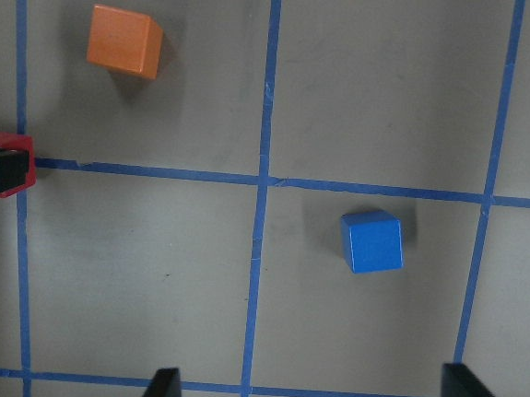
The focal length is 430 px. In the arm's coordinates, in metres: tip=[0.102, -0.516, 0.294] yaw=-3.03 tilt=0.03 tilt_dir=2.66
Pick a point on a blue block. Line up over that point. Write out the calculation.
Blue block: pixel (371, 235)
Going straight down, the gripper lands at: (282, 241)
Gap right in the picture ≈ 0.082 m
Gap up in the picture ≈ 0.012 m
Picture right, in the arm's axes = (cos(yaw), sin(yaw)) = (cos(-3.03), sin(-3.03)) = (-0.994, -0.111)
Picture up, in the arm's axes = (-sin(yaw), cos(yaw)) = (0.111, -0.994)
Move = gap right · picture right + gap up · picture up = 0.082 · (-0.994, -0.111) + 0.012 · (0.111, -0.994) = (-0.080, -0.021) m
Target = tip + move = (0.102, -0.516) + (-0.080, -0.021) = (0.022, -0.537) m
Distance to move = √((-0.080)² + (-0.021)²) = 0.083 m
Lined up to begin with (within 0.02 m)? 0.083 ≥ 0.02, so no
